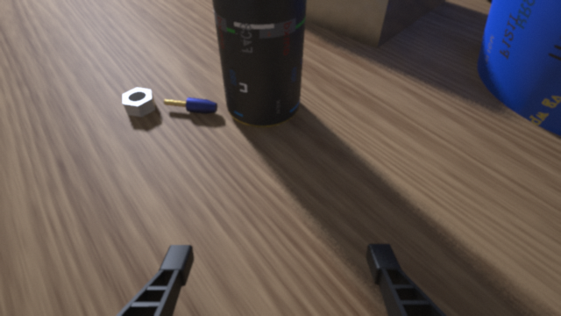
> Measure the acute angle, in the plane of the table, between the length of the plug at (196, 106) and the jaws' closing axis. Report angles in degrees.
9°
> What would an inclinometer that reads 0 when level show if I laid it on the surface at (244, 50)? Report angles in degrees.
90°
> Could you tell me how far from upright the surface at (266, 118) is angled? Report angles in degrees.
0°
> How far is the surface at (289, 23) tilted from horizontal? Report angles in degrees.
90°
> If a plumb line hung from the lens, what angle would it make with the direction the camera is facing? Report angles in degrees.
43°
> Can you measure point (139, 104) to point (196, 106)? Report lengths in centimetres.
4 cm
